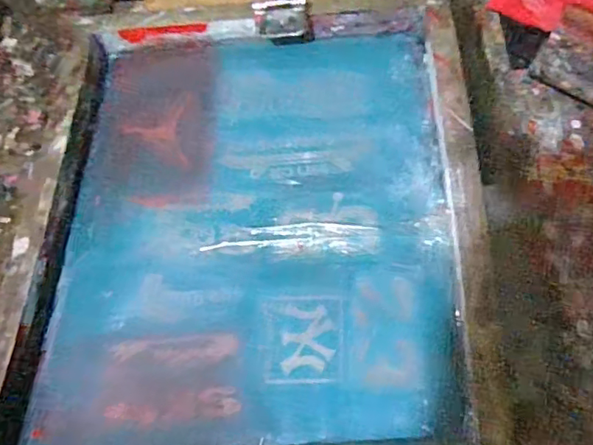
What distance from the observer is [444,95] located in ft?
1.94

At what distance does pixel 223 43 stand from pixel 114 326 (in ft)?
1.20

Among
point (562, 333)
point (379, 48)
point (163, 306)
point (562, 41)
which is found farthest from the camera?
point (379, 48)

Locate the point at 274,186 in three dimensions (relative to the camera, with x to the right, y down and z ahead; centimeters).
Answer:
(-2.3, -3.8, 59.6)

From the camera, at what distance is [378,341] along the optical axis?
0.50 metres

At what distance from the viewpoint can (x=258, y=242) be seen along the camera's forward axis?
565 millimetres

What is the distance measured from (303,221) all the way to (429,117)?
0.621 feet

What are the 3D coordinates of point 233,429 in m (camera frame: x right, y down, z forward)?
(-0.055, 0.183, 0.483)

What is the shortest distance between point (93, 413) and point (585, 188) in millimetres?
527

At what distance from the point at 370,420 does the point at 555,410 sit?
163 millimetres

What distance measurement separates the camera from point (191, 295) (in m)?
0.54

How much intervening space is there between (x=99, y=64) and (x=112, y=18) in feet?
0.21

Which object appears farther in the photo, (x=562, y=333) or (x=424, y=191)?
(x=424, y=191)

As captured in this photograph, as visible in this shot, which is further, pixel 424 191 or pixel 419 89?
pixel 419 89

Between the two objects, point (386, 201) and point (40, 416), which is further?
point (386, 201)

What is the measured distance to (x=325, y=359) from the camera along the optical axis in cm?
50.1

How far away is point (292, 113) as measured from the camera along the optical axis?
2.096 feet

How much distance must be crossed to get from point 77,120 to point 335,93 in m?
0.29

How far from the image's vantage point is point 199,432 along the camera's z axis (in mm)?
485

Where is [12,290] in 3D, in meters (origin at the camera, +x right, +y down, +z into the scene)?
(-0.267, 0.065, 0.542)

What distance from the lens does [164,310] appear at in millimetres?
537

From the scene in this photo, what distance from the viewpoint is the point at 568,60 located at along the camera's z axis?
0.59 metres

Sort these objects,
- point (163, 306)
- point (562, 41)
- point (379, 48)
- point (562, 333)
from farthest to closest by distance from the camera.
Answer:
1. point (379, 48)
2. point (562, 41)
3. point (163, 306)
4. point (562, 333)
